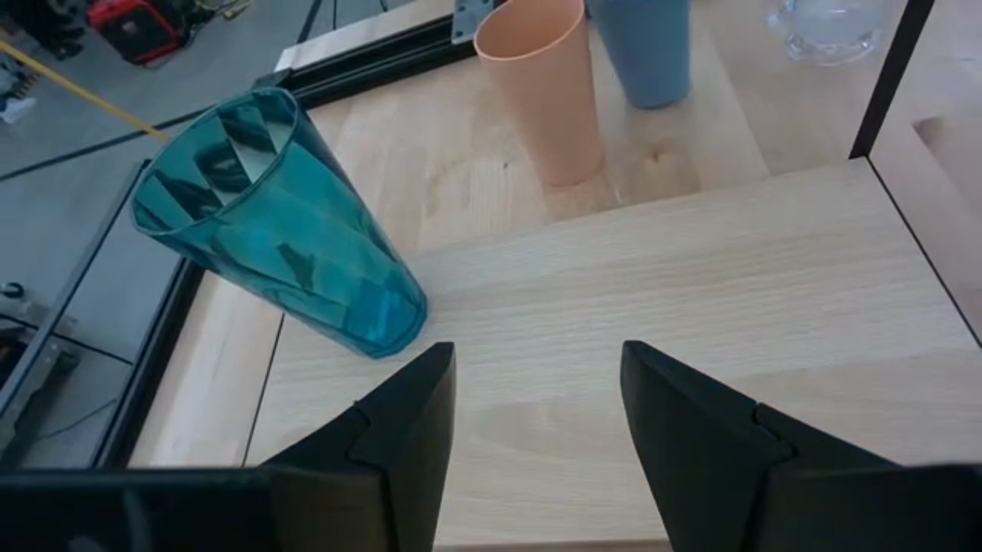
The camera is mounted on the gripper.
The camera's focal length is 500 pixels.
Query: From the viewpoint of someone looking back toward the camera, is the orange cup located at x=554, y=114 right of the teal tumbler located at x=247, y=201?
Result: no
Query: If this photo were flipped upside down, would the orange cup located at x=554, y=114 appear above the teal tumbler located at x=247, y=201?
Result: no
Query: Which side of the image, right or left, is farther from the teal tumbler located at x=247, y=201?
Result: right
